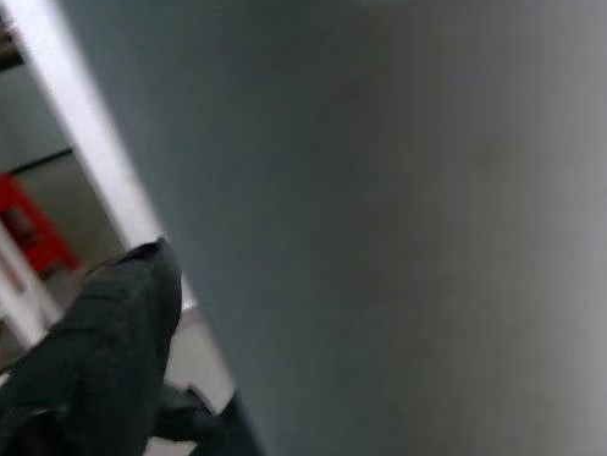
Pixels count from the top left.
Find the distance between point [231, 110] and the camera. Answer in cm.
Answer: 5.1
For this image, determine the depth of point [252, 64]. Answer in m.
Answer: 0.048
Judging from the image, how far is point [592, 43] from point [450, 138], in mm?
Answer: 18
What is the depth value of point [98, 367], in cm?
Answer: 6.5
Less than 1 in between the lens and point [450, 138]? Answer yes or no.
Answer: no
